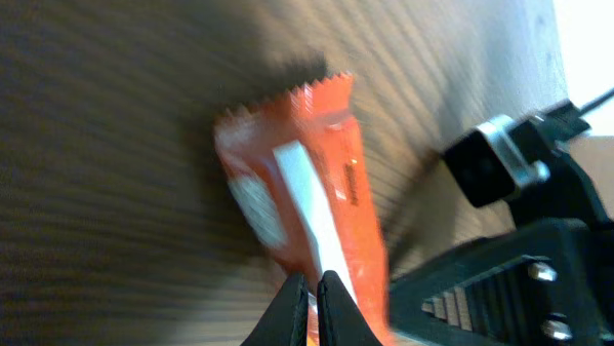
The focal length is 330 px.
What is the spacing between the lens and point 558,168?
0.17m

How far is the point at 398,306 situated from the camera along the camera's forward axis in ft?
0.45

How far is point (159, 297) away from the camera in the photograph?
90 mm

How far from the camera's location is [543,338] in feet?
0.42

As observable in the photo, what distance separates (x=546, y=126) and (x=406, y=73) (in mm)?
80

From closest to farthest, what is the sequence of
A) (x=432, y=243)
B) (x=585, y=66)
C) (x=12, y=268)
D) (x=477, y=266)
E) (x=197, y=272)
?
(x=12, y=268), (x=197, y=272), (x=477, y=266), (x=432, y=243), (x=585, y=66)

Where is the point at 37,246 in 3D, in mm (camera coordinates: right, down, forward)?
(-57, 15, 70)

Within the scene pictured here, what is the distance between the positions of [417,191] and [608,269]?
0.304ft

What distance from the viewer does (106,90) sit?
76 mm

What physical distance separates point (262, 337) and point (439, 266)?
0.334 ft

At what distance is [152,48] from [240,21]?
0.03m

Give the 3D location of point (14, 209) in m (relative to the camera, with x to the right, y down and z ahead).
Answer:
(-0.059, 0.007, 0.067)

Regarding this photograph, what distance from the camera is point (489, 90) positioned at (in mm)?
289

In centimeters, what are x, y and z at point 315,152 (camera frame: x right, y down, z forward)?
(0.2, -0.6, 9.9)

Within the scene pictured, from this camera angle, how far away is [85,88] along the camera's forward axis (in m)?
0.07

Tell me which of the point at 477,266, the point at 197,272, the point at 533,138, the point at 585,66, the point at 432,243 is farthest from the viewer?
the point at 585,66

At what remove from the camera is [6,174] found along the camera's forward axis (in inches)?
2.57

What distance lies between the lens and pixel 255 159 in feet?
0.30

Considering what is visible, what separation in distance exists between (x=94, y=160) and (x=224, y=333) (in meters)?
0.07

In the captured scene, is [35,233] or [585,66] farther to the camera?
[585,66]

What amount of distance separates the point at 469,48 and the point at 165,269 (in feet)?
0.83

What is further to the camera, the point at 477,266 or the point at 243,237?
the point at 477,266

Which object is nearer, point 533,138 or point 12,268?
point 12,268
